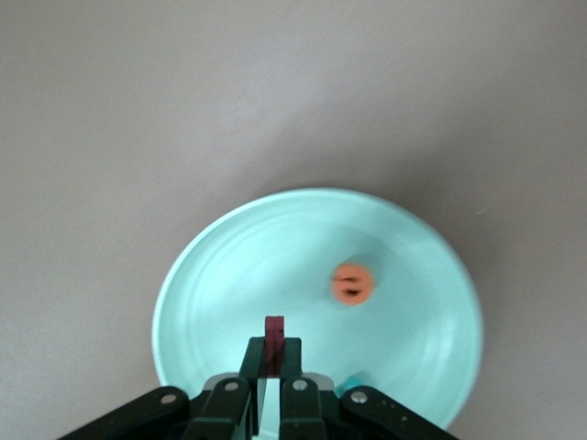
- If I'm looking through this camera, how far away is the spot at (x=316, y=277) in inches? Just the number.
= 8.8
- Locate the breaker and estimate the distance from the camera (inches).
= not in view
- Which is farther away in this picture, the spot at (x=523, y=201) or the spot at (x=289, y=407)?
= spot at (x=523, y=201)
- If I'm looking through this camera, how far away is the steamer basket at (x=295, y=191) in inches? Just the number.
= no steamer basket in view
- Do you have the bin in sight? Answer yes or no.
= no
